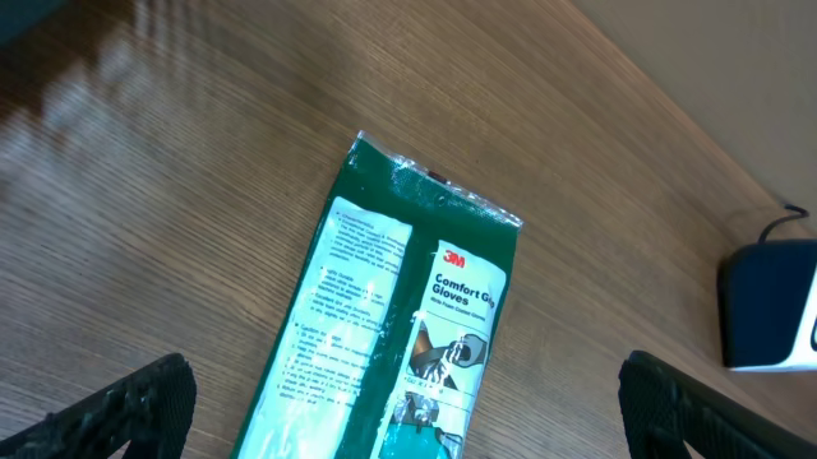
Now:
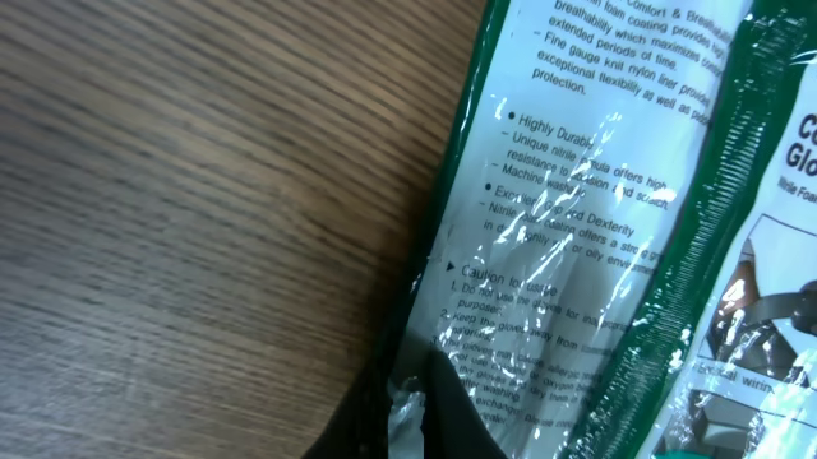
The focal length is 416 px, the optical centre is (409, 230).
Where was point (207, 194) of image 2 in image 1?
[202, 297]
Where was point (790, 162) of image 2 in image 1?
[435, 291]
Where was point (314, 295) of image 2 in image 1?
[240, 341]
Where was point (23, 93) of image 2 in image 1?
[141, 257]
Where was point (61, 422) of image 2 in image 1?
hidden
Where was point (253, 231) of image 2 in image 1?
[218, 312]
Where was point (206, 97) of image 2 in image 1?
[208, 260]
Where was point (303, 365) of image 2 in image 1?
[231, 374]
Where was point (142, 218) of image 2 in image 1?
[174, 305]
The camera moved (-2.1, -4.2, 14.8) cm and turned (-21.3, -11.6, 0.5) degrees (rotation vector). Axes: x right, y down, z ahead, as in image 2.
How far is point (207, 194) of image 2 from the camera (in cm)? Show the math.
Match in image 1: (202, 297)
Lens distortion: small
Corrected for the turn = (202, 297) rotated by (21.3, 11.6, -0.5) degrees = (298, 142)
Shift in x = 298 - 207 = 91 px
Pixels from centre = 298 - 409 = -111 px
Depth = (focal length * move right - pixels from centre * move ahead) / shift = (416 * (-2.1) - (-111) * 14.8) / 91 = (-873.6 - (-1642.8)) / 91 = 769.2 / 91 = 8.5 cm
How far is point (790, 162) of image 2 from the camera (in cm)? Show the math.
Match in image 1: (435, 291)
Lens distortion: small
Corrected for the turn = (435, 291) rotated by (21.3, 11.6, -0.5) degrees = (524, 132)
Shift in x = 524 - 790 = -266 px
Pixels from centre = 524 - 409 = 115 px
Depth = (focal length * move right - pixels from centre * move ahead) / shift = (416 * (-2.1) - 115 * 14.8) / (-266) = (-873.6 - 1702) / (-266) = -2575.6 / (-266) = 9.7 cm
